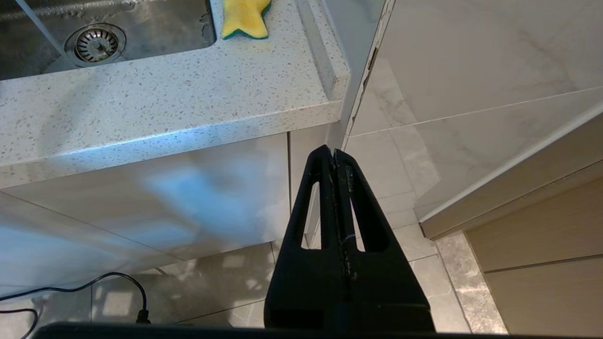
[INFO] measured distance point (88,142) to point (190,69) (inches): 4.6
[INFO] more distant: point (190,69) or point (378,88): point (190,69)
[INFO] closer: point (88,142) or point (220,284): point (88,142)
